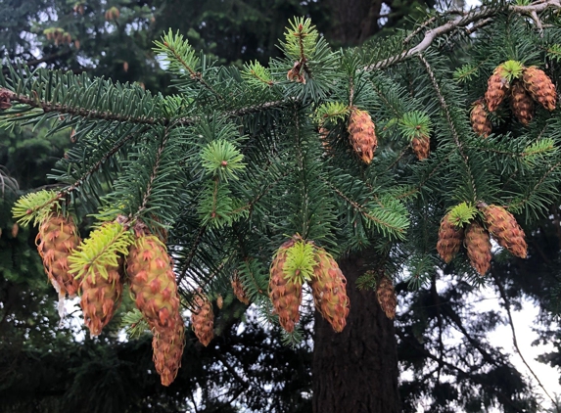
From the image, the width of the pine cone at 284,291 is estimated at 0.9 inches.
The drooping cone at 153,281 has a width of 1.3 inches.
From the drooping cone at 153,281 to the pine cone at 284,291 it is 4.1 inches.
